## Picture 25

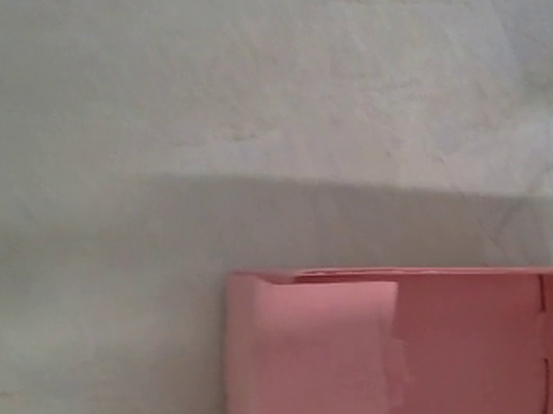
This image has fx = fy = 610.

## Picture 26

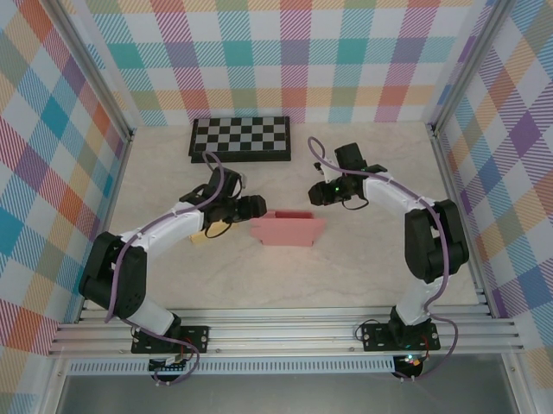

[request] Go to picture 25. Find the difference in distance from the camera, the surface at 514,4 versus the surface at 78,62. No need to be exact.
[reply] The surface at 514,4 is farther by 82 millimetres.
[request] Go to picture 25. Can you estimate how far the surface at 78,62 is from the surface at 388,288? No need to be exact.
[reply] Around 107 millimetres.
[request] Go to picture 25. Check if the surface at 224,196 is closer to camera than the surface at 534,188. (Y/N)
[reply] Y
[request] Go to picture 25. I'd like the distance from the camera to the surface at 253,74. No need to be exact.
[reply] I'd estimate 202 millimetres.
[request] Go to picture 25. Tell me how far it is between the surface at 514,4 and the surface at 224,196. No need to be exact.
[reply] 156 millimetres or so.
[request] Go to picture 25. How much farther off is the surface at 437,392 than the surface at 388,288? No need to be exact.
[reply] Something like 56 millimetres.
